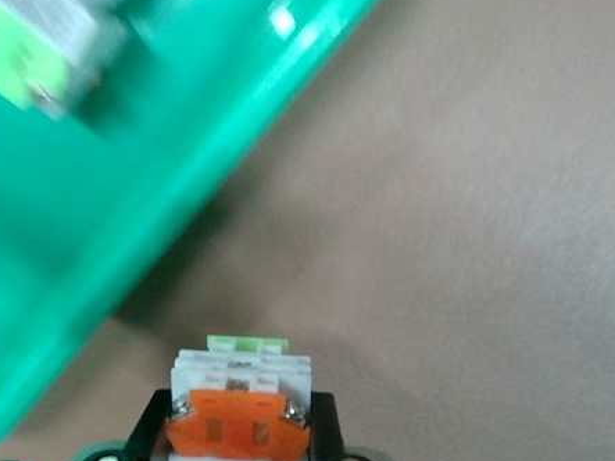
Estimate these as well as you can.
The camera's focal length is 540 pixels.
1. Where in the image can you see an orange block?
[238, 438]
2. What's the camera depth reading for the light-green block located at [32, 36]? Round it.
The light-green block located at [32, 36] sits about 0.14 m away.
